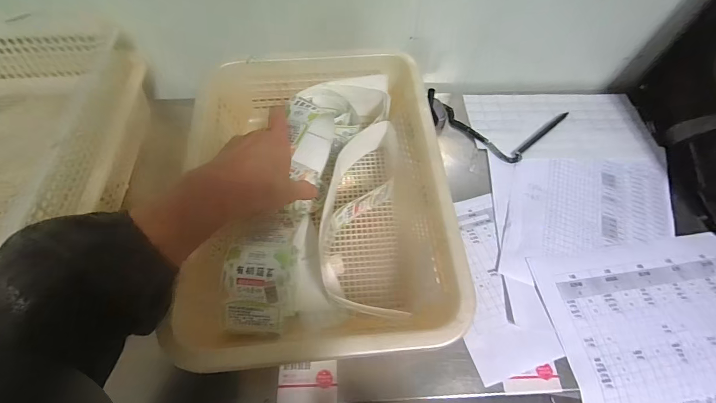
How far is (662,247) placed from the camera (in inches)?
16.62

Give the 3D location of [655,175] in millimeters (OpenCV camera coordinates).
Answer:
(432, -38, 487)

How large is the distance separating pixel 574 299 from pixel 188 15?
2.255 feet

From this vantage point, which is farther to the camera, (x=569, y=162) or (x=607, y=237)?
(x=569, y=162)

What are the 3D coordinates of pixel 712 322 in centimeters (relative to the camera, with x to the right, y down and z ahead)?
(40.1, 13.7, 37.8)

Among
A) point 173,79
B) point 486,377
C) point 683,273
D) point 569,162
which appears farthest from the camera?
point 173,79

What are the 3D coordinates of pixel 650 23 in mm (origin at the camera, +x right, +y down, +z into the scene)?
(433, -263, 498)

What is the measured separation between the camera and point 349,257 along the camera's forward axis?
0.393 metres

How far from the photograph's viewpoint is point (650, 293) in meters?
0.393

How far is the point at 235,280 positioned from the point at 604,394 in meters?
0.383

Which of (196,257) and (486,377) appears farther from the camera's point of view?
(486,377)

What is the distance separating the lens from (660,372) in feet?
1.153

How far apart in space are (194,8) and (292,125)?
34.8 cm

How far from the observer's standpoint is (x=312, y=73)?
44.2 centimetres

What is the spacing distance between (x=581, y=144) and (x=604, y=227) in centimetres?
14.3

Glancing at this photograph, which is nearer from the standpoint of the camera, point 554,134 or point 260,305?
point 260,305

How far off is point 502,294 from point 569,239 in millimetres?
123

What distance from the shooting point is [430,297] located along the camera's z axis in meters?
0.320

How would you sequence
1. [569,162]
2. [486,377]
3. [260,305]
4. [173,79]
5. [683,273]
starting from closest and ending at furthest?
[260,305], [486,377], [683,273], [569,162], [173,79]

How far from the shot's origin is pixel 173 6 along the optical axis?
0.527 meters

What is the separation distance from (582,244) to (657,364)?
0.464ft

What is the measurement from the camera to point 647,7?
1.613 ft

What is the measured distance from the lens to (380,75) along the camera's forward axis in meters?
0.436
